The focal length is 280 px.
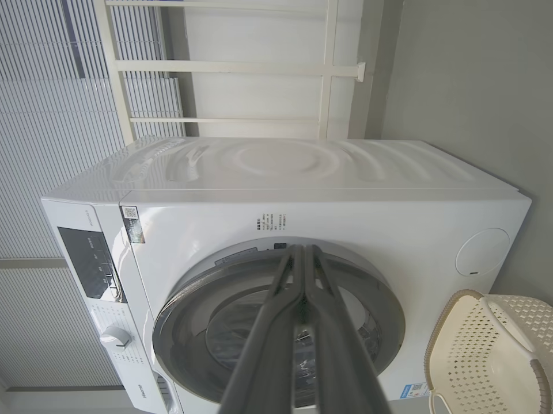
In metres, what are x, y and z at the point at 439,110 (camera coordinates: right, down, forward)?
(0.412, -0.247, 0.685)

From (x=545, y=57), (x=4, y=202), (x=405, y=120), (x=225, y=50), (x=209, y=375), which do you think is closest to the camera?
(x=545, y=57)

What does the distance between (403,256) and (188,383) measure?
464 millimetres

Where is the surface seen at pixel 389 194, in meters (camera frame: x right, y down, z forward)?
(0.176, -0.019, 0.433)

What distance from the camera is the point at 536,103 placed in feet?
1.387

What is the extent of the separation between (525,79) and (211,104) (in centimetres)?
97.0

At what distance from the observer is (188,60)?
3.209 ft

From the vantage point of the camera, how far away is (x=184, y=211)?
416 mm

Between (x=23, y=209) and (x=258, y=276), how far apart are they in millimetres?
1563

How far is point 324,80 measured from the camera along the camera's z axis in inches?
39.91

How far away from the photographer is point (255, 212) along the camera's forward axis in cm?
41.8

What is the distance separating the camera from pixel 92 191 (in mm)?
445

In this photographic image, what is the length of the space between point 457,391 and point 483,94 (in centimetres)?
60.0

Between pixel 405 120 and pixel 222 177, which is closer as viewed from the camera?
pixel 222 177

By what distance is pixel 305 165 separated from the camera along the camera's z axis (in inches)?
21.43

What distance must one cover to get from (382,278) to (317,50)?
917mm

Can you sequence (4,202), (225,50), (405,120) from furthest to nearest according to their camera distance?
(4,202) > (225,50) > (405,120)

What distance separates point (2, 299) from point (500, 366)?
2350 mm

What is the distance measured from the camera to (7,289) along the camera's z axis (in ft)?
5.353

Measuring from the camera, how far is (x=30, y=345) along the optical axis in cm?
184.7

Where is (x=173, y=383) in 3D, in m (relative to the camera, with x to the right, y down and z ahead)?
(-0.217, 0.373, 0.596)

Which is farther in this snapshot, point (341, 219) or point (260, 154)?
point (260, 154)

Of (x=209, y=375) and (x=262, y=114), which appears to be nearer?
(x=209, y=375)
